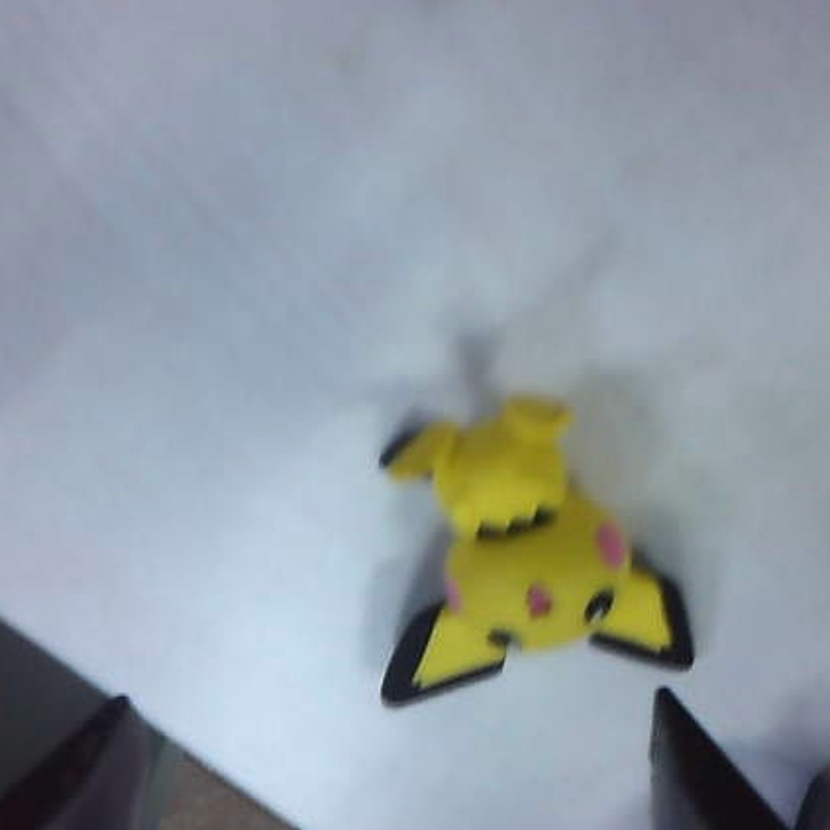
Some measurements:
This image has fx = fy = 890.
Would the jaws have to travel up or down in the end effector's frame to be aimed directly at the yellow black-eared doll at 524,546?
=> Down.
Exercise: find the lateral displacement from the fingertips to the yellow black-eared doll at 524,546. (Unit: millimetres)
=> 15 mm to the right.
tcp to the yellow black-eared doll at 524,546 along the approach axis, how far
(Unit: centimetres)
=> 5.2 cm.
